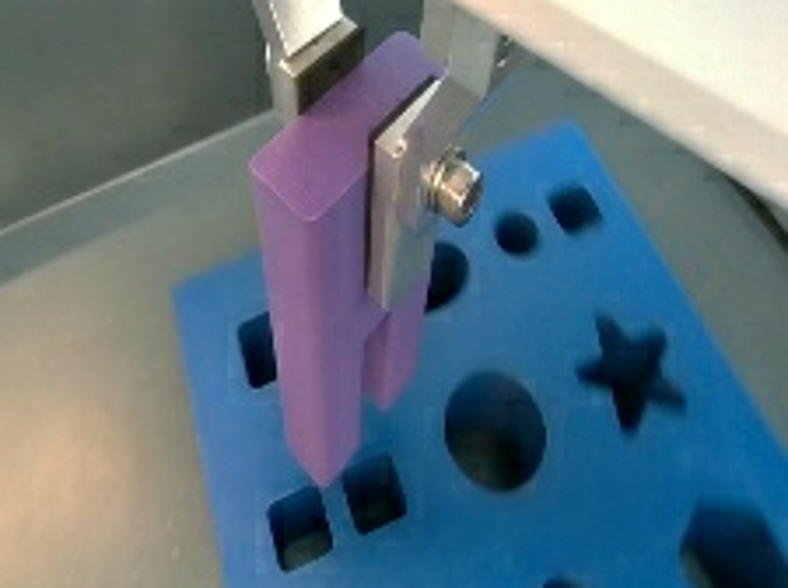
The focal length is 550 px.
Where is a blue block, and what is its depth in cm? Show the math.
Position in the image: (558, 558)
Endpoints: (220, 539), (771, 439)
Span in pixels = √((771 - 220)² + (539 - 439)²) = 560 px
Real span ≈ 23.0 cm
Depth = focal length × real span / span in pixels = 550 × 23.0 / 560 = 22.6 cm
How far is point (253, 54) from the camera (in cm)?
36.5
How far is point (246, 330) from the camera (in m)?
0.27
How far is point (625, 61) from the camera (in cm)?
6.4
